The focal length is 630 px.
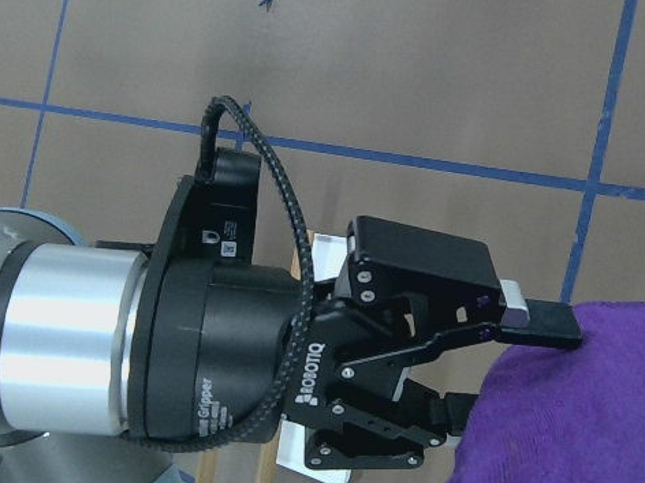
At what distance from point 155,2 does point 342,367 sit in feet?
2.447

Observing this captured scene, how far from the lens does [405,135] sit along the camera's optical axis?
624 millimetres

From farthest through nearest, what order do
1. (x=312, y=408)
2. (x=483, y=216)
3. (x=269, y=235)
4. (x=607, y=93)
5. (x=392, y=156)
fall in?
(x=269, y=235), (x=392, y=156), (x=483, y=216), (x=607, y=93), (x=312, y=408)

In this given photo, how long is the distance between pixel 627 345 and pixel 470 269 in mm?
81

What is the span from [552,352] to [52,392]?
0.204 metres

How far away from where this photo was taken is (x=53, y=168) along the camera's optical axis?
95.6cm

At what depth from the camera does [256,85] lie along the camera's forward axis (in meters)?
0.744

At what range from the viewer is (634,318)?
272 millimetres

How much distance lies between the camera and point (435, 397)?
12.08 inches

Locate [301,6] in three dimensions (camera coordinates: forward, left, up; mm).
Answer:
(718, 23, 264)

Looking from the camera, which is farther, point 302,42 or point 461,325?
point 302,42

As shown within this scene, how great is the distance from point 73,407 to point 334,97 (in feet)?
1.636

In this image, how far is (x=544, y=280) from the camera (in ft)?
1.737

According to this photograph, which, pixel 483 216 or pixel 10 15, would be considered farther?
pixel 10 15

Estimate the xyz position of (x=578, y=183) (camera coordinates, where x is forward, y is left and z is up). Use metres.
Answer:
(0.521, -0.216, 0.049)

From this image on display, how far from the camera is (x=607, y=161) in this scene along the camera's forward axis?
50.9cm

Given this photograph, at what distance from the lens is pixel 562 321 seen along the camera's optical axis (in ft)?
0.873

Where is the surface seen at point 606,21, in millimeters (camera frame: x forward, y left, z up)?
(522, -240, 187)

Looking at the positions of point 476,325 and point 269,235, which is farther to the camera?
point 269,235

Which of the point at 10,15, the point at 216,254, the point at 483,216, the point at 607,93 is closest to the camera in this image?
the point at 216,254

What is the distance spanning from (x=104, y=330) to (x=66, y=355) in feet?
0.052

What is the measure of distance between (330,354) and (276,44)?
55.1 centimetres

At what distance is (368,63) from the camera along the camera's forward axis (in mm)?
657
